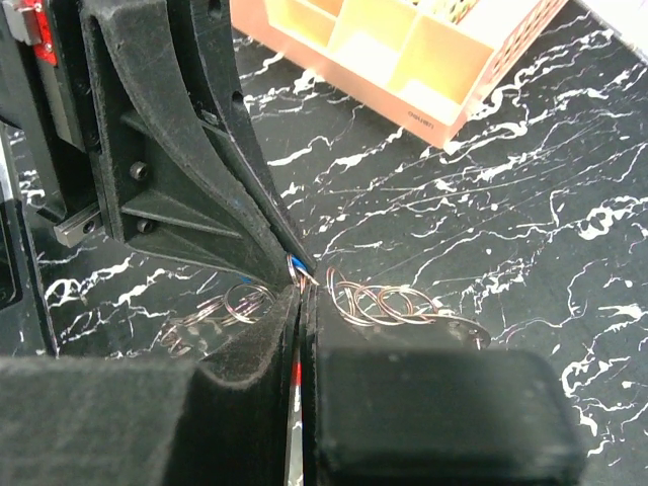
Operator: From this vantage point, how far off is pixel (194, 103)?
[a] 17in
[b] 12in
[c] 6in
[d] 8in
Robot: [c]
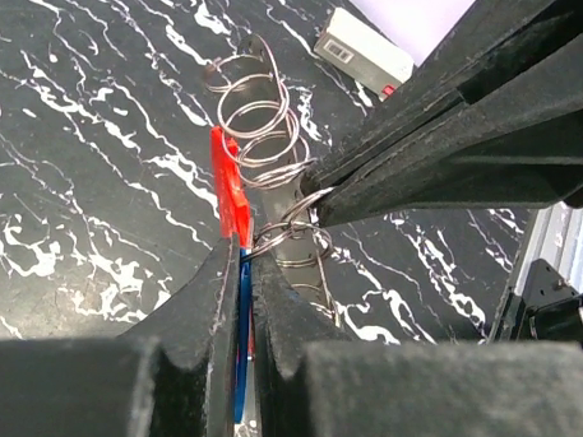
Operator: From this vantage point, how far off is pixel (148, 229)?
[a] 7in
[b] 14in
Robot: [b]
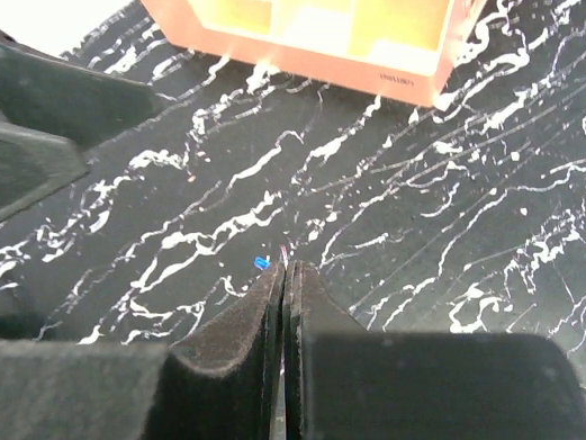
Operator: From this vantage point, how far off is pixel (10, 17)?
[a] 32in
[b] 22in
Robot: [b]
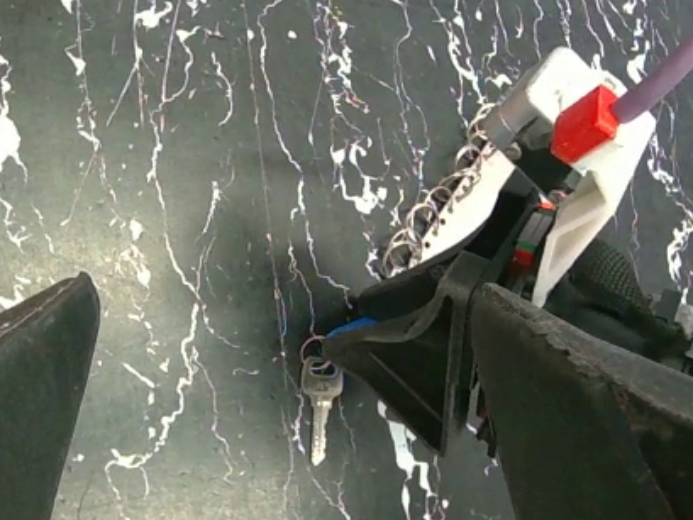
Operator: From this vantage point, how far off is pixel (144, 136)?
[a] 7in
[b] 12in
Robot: [b]
